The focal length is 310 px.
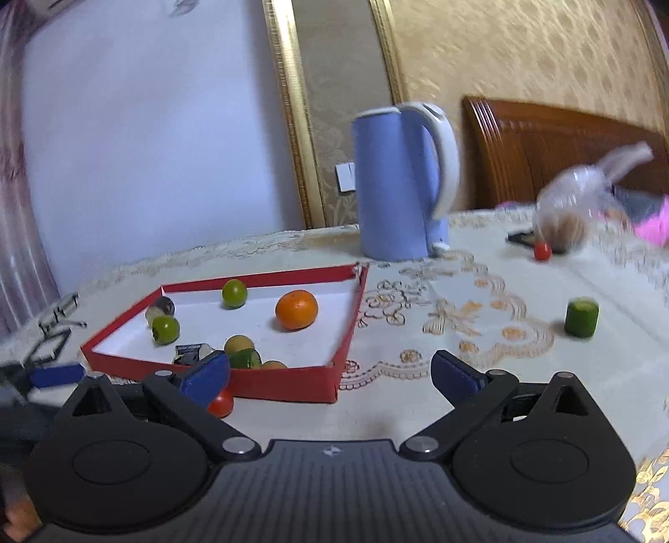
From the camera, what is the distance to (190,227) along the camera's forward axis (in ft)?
3.452

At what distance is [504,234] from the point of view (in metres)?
0.498

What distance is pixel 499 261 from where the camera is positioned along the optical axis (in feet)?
1.294

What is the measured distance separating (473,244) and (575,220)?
0.180 m

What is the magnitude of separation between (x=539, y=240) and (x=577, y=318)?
9.05 inches

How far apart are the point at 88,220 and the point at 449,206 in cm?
129.7

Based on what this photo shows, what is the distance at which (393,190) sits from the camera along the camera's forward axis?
432 mm

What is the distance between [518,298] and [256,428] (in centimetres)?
28.5

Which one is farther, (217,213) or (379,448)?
(217,213)

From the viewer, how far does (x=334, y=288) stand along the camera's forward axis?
38.1 cm

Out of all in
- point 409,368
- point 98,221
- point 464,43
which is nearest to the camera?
point 409,368

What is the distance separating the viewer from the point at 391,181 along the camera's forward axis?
0.429 meters

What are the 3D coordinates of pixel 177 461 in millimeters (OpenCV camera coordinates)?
(-29, 35, 47)

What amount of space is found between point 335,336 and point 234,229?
2.894ft

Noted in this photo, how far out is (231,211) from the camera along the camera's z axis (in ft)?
3.460

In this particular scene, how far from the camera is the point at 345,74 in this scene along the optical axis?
2.814ft

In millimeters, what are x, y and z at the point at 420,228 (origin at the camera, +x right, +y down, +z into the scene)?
(133, -73, 443)

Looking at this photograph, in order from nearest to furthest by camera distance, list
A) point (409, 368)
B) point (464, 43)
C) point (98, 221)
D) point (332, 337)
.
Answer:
point (409, 368) < point (332, 337) < point (464, 43) < point (98, 221)

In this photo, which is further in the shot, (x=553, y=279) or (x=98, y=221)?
(x=98, y=221)

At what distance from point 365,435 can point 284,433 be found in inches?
2.17

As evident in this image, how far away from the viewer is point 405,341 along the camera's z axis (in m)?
0.270

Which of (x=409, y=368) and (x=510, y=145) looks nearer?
(x=409, y=368)

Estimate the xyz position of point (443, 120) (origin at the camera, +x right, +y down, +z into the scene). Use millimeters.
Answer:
(147, -206, 352)
